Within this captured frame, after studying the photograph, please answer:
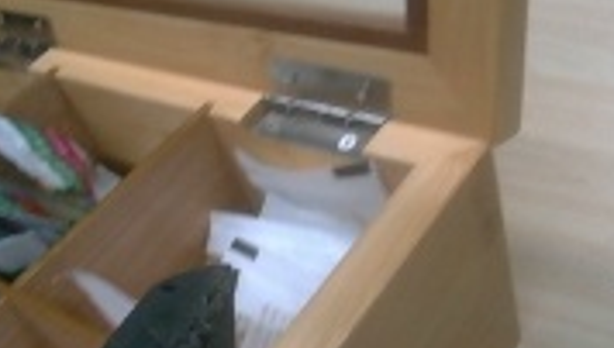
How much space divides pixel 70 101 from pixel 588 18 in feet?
0.69

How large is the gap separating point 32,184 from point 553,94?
188mm

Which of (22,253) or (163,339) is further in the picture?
(22,253)

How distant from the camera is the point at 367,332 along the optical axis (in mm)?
141

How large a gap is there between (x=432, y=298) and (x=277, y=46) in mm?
78

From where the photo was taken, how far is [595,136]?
0.26 m

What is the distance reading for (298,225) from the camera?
0.20 m

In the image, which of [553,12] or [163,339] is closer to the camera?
[163,339]

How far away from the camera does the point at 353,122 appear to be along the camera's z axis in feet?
0.60

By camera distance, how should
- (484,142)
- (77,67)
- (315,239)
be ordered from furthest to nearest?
(77,67) > (315,239) > (484,142)

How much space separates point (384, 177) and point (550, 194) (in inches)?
3.90

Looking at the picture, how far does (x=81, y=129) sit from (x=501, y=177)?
143mm

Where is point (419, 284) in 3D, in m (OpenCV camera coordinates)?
(0.023, 0.023, 0.152)

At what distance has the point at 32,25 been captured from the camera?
26.6 cm

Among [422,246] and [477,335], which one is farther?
[477,335]

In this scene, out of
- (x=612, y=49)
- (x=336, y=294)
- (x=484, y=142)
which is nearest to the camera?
(x=336, y=294)

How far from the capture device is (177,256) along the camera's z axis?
205mm

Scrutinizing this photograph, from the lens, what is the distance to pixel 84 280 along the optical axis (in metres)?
0.17

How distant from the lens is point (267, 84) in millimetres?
202

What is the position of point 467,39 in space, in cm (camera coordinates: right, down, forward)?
(3.4, -2.8, 16.0)

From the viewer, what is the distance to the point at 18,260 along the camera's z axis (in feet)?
0.59

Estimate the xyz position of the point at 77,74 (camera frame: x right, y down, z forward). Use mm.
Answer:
(-70, -30, 242)

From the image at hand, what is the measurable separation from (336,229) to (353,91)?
3.5 cm
